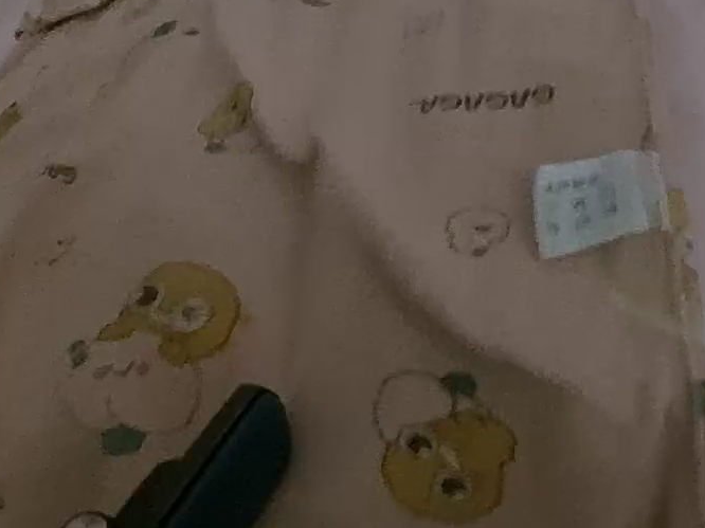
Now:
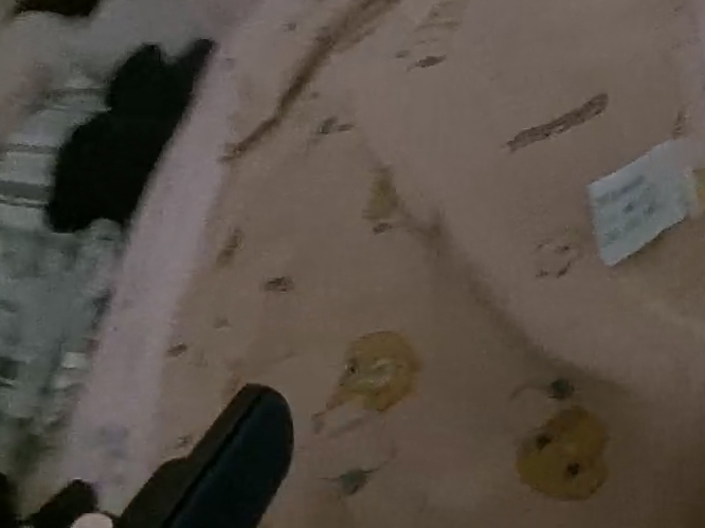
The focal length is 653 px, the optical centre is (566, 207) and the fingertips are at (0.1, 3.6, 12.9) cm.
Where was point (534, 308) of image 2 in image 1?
[443, 282]
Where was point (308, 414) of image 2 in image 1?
[69, 339]
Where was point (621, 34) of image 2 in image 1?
[577, 41]
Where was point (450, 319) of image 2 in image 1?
[305, 271]
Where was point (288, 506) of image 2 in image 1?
[15, 452]
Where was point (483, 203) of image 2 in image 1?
[380, 155]
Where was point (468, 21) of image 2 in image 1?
out of view
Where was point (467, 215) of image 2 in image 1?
[358, 161]
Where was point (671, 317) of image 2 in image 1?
[637, 324]
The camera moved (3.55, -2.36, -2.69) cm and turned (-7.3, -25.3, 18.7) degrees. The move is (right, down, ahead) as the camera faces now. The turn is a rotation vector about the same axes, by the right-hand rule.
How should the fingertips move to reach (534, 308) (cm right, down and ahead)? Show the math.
Match in image 1: (443, 282)
Lens distortion: small
With the camera's turn undone = (443, 282) rotated by (7.3, 25.3, -18.7) degrees = (749, 187)
Disparity in x = 749 - 534 = 215 px
Pixels from centre = 749 - 566 = 183 px
Depth = (focal length · move right - pixels from centre · move ahead) / disparity = (653 · 3.55 - 183 · (-2.69)) / 215 = (2318.15 - (-492.27)) / 215 = 2810.42 / 215 = 13.1 cm
Right of the camera = (x - centre x) · depth / focal length = (534 - 566) · 13.1 / 653 = -0.6 cm
Down from the camera = (y - centre y) · depth / focal length = (308 - 207) · 13.1 / 653 = 2.0 cm
From the fingertips = (right, down, depth) - fingertips = (-0.6, 2.0, 13.1) - (0.1, 3.6, 12.9) = (-0.7, -1.6, 0.2) cm
Between the fingers? maybe
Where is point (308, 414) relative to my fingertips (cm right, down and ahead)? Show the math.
Match in image 1: (69, 339)
Lens distortion: too large to triangulate
Estimated depth ≈ 16.8 cm
Right of the camera ≈ -7.3 cm
Down from the camera ≈ 5.9 cm
From the fingertips = (right, down, depth) - fingertips = (-7.3, 5.9, 16.8) - (0.1, 3.6, 12.9) = (-7.4, 2.3, 3.9) cm
Between the fingers? no
